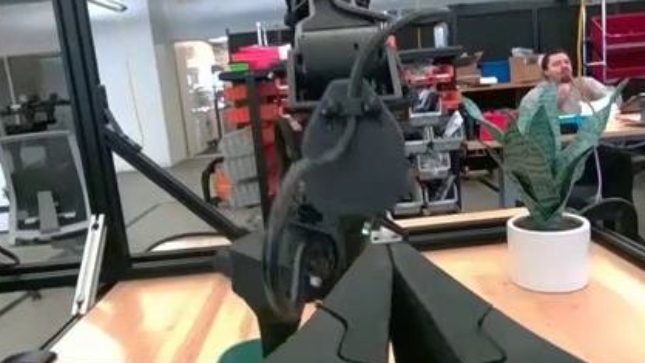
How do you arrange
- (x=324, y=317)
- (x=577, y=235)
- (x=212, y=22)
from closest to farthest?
(x=324, y=317) < (x=577, y=235) < (x=212, y=22)

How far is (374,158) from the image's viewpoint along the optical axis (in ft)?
0.946

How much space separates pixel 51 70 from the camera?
4.730 metres

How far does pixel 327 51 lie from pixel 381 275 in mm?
290

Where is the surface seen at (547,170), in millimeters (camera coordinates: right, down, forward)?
(255, -12, 563)

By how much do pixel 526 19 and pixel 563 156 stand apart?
4.073m

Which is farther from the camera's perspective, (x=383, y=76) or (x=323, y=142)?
(x=383, y=76)

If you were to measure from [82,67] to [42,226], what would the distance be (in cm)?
263.3

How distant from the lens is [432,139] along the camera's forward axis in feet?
7.307

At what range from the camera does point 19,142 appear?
2.993m

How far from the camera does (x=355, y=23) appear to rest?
0.381 meters

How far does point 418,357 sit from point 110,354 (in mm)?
558

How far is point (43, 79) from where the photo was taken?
186.06 inches

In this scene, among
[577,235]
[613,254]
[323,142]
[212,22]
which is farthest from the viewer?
[212,22]

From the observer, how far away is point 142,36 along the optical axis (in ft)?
15.883

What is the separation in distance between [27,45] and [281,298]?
17.574ft

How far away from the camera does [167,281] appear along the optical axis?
756 millimetres

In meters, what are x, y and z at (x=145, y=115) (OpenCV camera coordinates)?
(-1.703, -0.642, 4.890)

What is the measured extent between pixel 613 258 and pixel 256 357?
509mm

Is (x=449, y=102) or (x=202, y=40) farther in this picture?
(x=202, y=40)

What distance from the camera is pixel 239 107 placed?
2.719 m

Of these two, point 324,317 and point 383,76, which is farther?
point 383,76

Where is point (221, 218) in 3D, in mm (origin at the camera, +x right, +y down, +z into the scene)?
(-152, 56, 763)
